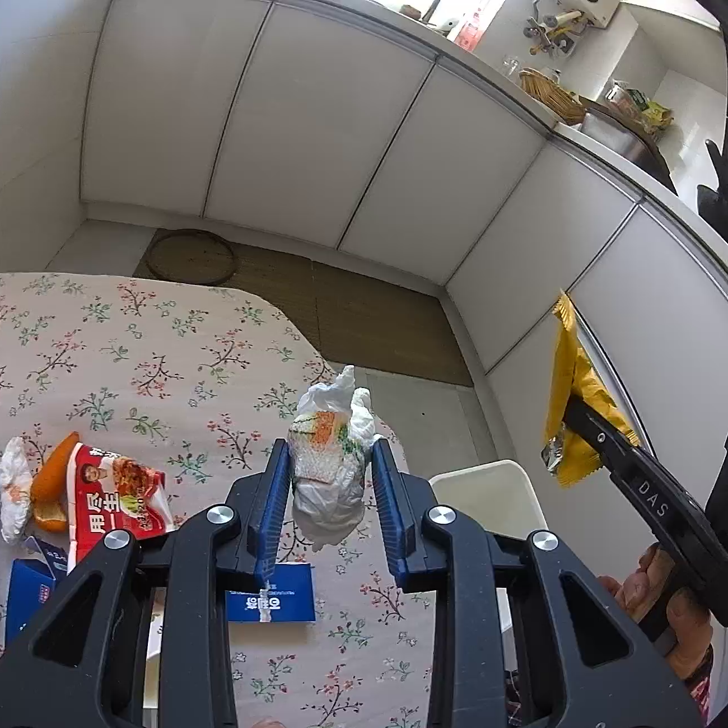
What's the depth to the white tissue seen at (x=329, y=446) in centimetres? 11.1 cm.
Grasp planning: width of the white tissue seen at (x=329, y=446) in centimetres? 2.5 cm.
